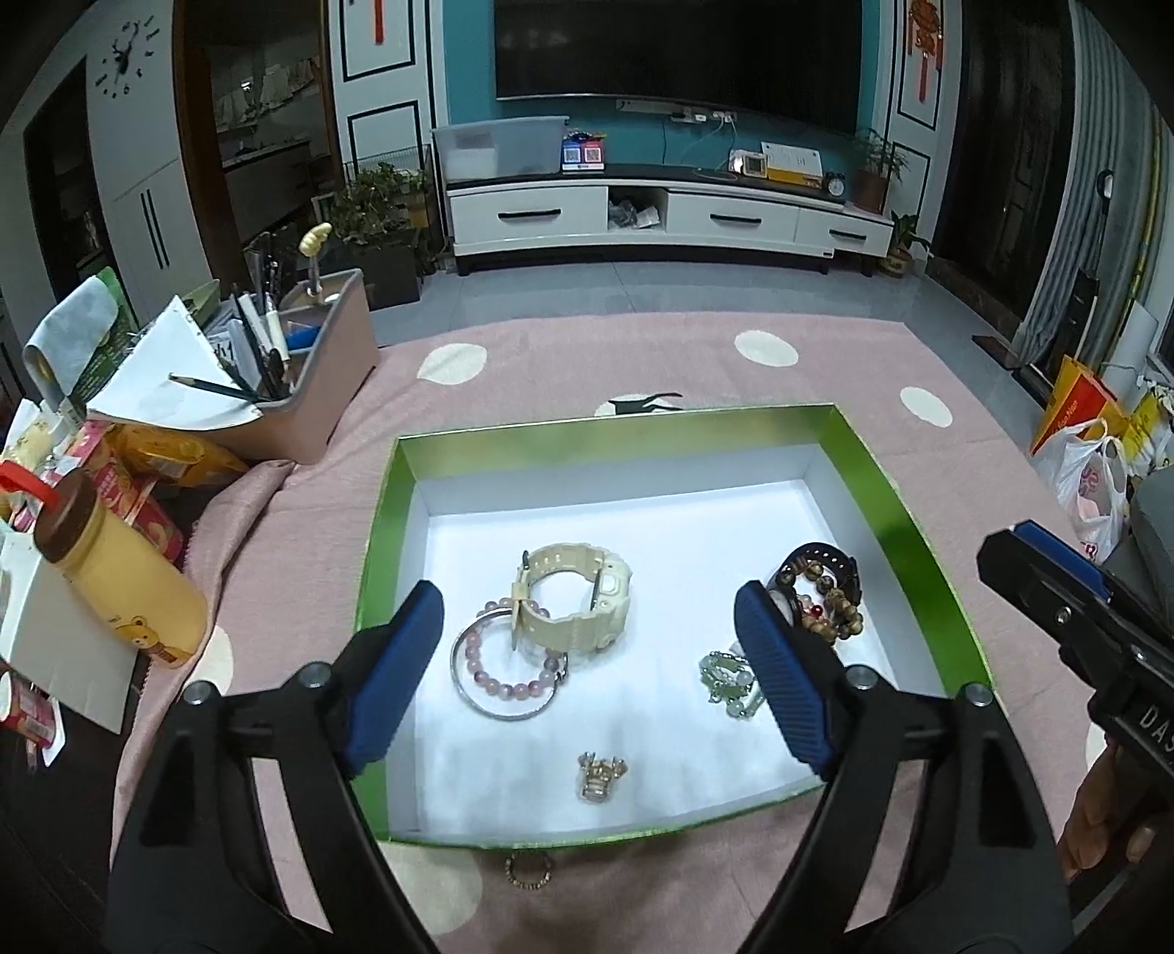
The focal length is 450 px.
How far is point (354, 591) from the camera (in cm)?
25.0
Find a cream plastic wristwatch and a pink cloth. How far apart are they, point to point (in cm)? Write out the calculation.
Cream plastic wristwatch: pixel (588, 630), depth ≈ 20.2 cm
Pink cloth: pixel (279, 548), depth ≈ 26.8 cm
Difference in the image plane ≈ 22.4 cm
Depth difference = 26.8 - 20.2 = 6.6 cm
Distance = sqrt(difference in the image plane^2 + depth difference^2) = sqrt(22.4^2 + 6.6^2) = 23.4 cm
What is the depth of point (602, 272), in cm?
166.0
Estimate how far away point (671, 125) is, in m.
1.537
